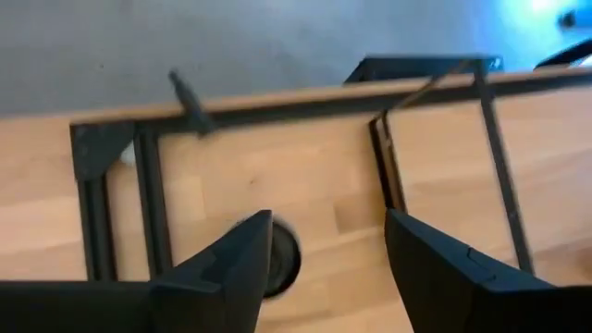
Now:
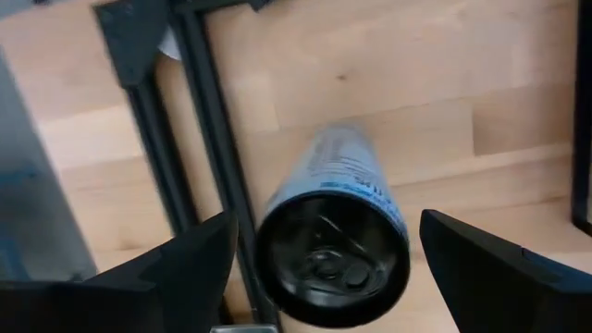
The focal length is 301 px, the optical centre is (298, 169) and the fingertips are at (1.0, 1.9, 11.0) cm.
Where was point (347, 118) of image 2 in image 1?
[255, 209]
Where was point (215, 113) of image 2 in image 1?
[158, 203]
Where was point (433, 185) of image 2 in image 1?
[315, 255]
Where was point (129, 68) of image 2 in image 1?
[89, 168]
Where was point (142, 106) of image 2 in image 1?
[91, 198]
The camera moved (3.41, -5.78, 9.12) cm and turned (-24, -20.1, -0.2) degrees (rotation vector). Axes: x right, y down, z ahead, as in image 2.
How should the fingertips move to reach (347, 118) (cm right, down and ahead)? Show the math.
Match in image 1: (255, 209)
Lens distortion: small
With the camera's turn undone = (255, 209) rotated by (24, 20.1, 0.2) degrees = (364, 79)
Disparity in y = 79 − 118 = -39 px
Pixels from centre = 79 − 169 = -90 px
Depth = (focal length × move down − pixels from centre × move ahead) ÷ disparity = (301 × (-5.78) − (-90) × 9.12) ÷ (-39) = (-1739.78 − (-820.8)) ÷ (-39) = -918.98 ÷ (-39) = 23.6 cm
Right of the camera = (x − centre x) × depth ÷ focal length = (347 − 298) × 23.6 ÷ 301 = 3.8 cm
Down from the camera = (y − centre y) × depth ÷ focal length = (118 − 169) × 23.6 ÷ 301 = -4.0 cm
From the fingertips = (right, down, depth) − fingertips = (3.8, -4.0, 23.6) − (1.0, 1.9, 11.0) = (2.8, -5.9, 12.6) cm
If I closed now, would that point be between the fingertips? no
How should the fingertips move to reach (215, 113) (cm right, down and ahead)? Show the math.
Match in image 1: (158, 203)
Lens distortion: small
With the camera's turn undone = (158, 203) rotated by (24, 20.1, 0.2) degrees = (271, 75)
Disparity in x = 271 − 215 = 56 px
Pixels from centre = 271 − 298 = -27 px
Depth = (focal length × move right − pixels from centre × move ahead) ÷ disparity = (301 × 3.41 − (-27) × 9.12) ÷ 56 = (1026.41 − (-246.24)) ÷ 56 = 1272.65 ÷ 56 = 22.7 cm
Right of the camera = (x − centre x) × depth ÷ focal length = (215 − 298) × 22.7 ÷ 301 = -6.3 cm
Down from the camera = (y − centre y) × depth ÷ focal length = (113 − 169) × 22.7 ÷ 301 = -4.2 cm
From the fingertips = (right, down, depth) − fingertips = (-6.3, -4.2, 22.7) − (1.0, 1.9, 11.0) = (-7.3, -6.1, 11.7) cm
If I closed now, would that point be between the fingertips? no
